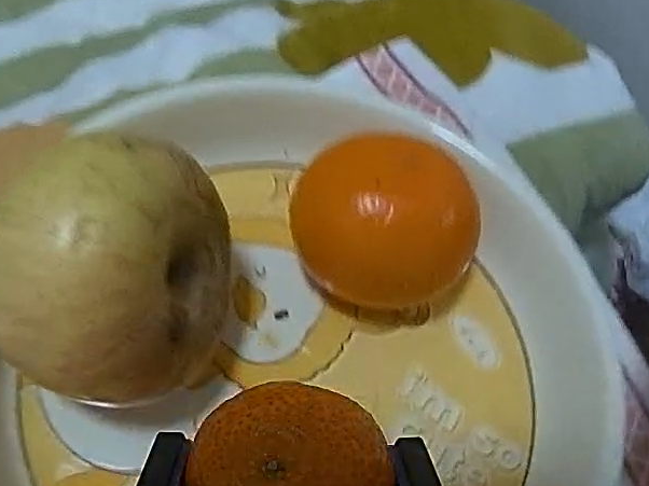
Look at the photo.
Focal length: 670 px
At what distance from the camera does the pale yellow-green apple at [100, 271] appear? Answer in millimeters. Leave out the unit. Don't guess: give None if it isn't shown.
140

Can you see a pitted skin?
Yes

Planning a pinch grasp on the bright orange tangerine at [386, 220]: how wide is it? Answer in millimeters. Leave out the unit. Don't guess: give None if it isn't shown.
57

